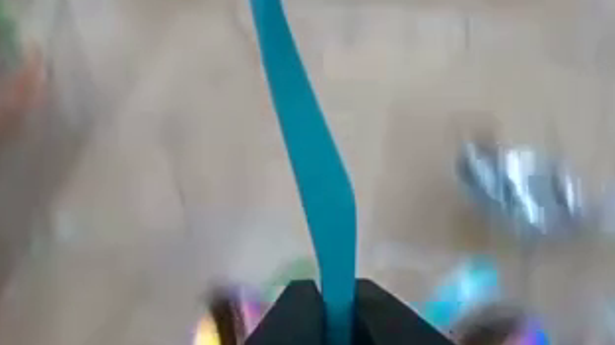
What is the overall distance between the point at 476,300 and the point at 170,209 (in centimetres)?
13.4

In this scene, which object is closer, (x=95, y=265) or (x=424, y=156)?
(x=95, y=265)

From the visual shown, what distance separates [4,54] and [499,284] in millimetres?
216

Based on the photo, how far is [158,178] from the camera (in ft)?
0.972

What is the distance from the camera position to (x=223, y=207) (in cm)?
28.0

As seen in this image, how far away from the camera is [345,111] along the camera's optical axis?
319 mm

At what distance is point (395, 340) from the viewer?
8.0 centimetres

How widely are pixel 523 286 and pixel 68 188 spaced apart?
0.671 ft

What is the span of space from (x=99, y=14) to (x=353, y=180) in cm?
22.3

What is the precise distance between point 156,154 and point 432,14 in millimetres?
179

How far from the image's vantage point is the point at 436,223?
265 mm

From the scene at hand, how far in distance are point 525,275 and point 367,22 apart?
18.5cm

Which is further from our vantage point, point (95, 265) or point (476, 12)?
point (476, 12)

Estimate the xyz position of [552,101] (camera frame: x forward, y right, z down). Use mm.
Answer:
(313, 117, -34)

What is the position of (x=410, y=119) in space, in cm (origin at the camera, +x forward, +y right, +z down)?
(31.2, 4.9, -2.5)

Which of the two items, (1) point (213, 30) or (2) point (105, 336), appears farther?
(1) point (213, 30)

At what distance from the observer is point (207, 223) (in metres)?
0.274

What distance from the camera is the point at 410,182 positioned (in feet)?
0.927

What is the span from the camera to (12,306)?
250 mm

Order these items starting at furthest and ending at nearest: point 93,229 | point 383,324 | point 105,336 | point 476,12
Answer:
point 476,12, point 93,229, point 105,336, point 383,324

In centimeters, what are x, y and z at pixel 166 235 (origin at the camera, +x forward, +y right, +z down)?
(27.1, -6.1, 2.7)

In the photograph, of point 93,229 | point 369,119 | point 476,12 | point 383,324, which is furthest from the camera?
point 476,12

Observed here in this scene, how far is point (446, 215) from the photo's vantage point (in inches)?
10.56
